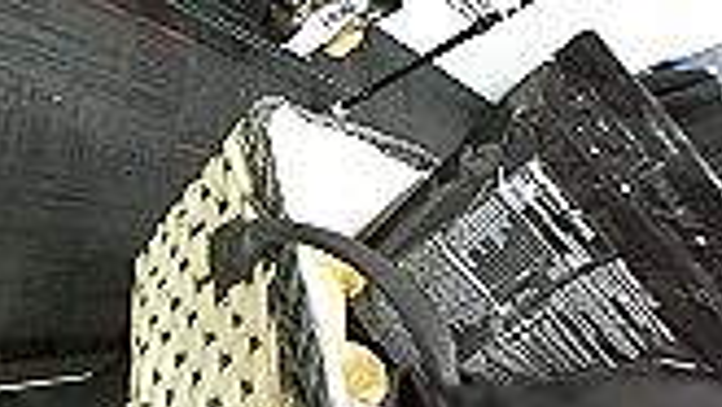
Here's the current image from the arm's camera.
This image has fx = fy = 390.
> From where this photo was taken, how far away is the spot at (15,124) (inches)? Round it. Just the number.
12
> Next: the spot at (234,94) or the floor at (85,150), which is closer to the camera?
floor at (85,150)
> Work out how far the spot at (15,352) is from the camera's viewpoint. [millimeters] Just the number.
269
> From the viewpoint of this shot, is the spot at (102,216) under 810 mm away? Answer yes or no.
yes
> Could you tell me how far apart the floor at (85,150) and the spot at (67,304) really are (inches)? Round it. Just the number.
5
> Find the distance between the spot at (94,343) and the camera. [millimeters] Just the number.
302
